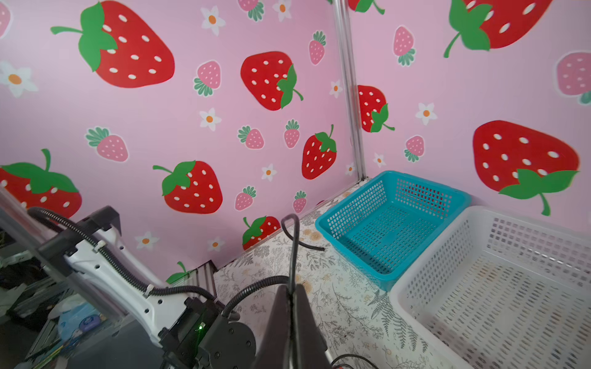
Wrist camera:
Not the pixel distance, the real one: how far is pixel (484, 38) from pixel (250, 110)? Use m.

Around 0.591 meters, point to point.

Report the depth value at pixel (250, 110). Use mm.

It's about 669 millimeters away.

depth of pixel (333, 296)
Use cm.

Looks like 53.2 centimeters.

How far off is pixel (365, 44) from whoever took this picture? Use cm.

68.4 centimeters, roughly.

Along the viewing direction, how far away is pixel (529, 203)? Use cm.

Around 47.8 centimeters.

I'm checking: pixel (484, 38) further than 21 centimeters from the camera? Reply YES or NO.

YES

